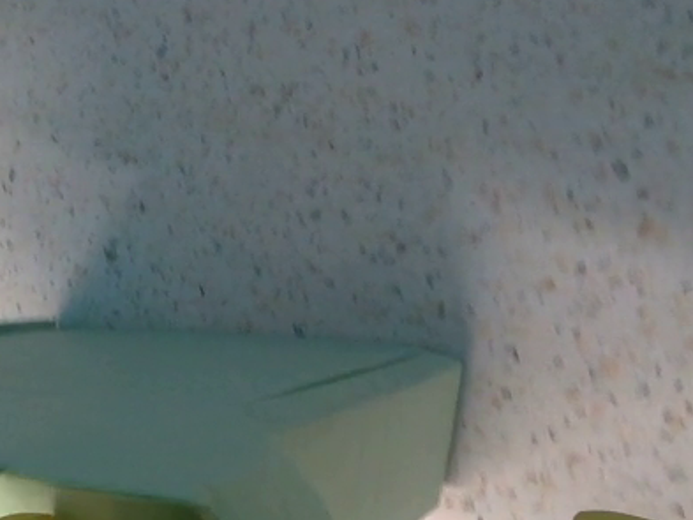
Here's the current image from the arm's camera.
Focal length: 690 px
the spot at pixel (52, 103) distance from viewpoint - 0.261 m
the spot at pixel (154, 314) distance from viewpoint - 0.233 m
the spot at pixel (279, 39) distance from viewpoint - 0.217 m
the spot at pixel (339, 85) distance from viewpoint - 0.207 m
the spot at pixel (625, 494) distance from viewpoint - 0.167 m
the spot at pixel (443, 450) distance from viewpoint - 0.178 m
